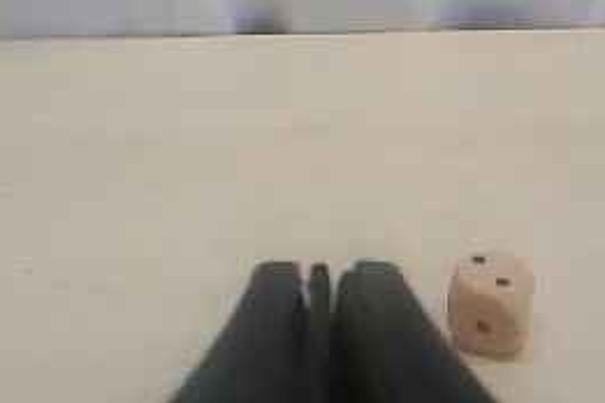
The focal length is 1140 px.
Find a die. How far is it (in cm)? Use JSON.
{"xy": [490, 302], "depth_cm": 42.4}
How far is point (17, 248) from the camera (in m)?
0.50
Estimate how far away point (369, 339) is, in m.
0.10
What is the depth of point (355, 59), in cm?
66.5
